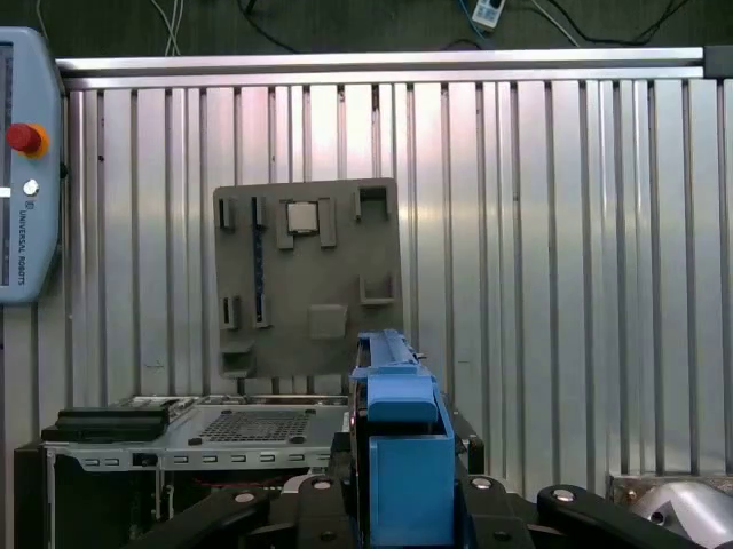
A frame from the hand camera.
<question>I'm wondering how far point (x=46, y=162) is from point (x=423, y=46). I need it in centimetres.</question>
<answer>118.0cm or so.</answer>
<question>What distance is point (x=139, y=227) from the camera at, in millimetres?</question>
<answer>About 522mm from the camera.</answer>
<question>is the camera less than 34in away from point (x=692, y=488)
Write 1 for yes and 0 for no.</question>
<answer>1</answer>
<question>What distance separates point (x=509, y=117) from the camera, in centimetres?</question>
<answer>52.3cm from the camera.</answer>
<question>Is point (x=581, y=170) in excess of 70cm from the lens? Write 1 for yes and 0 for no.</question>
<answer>0</answer>
